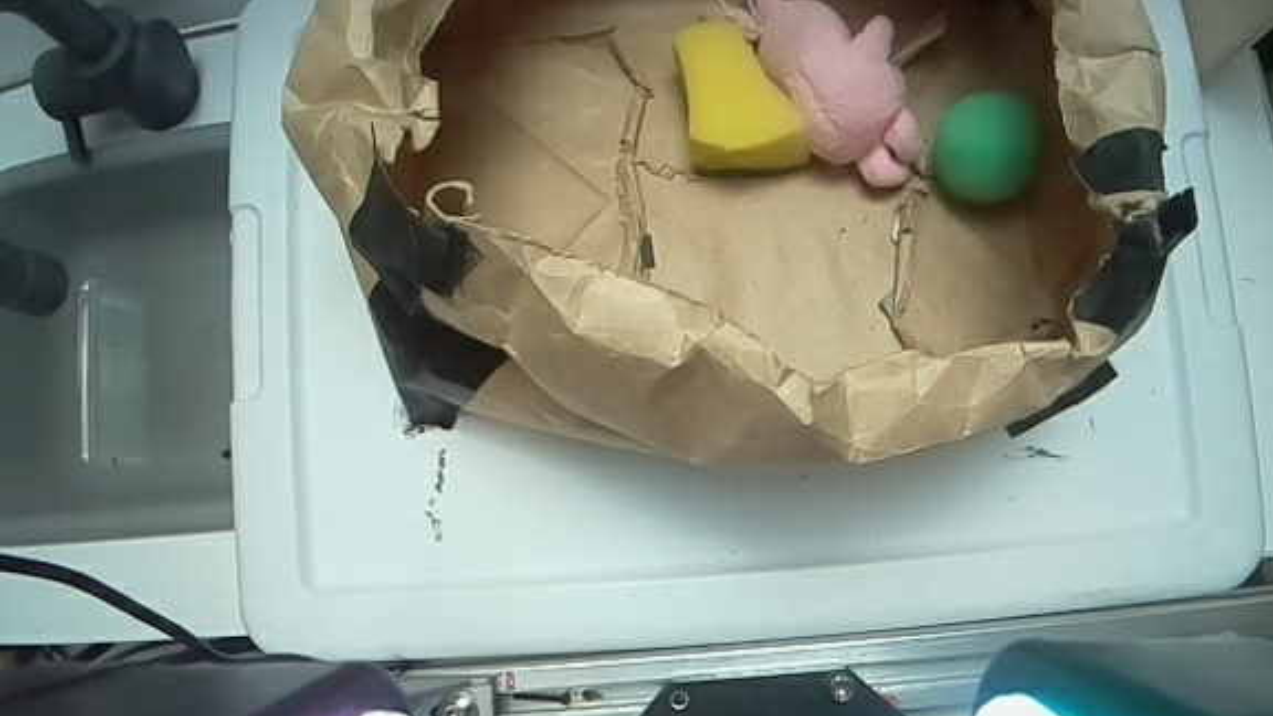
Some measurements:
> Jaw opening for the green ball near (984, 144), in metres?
0.038 m
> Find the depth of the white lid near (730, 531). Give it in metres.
0.282 m
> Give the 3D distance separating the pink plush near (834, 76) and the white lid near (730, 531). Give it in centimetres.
17.3 cm
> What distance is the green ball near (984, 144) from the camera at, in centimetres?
26.1 cm
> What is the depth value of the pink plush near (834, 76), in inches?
10.3 in
